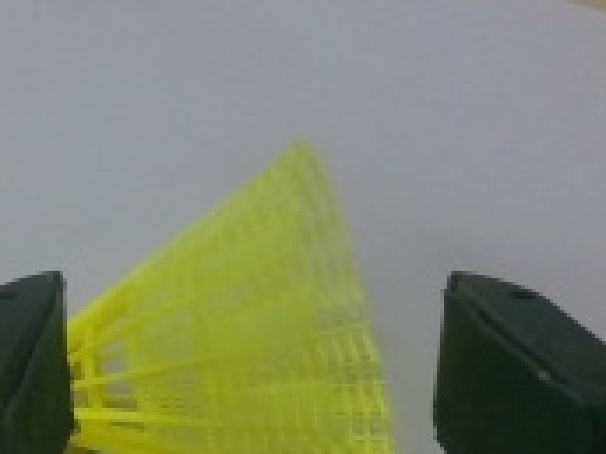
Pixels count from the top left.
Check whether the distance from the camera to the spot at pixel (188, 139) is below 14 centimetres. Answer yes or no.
No
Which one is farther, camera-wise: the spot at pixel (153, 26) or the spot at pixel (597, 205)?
The spot at pixel (153, 26)
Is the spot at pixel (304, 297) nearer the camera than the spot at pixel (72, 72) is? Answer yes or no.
Yes
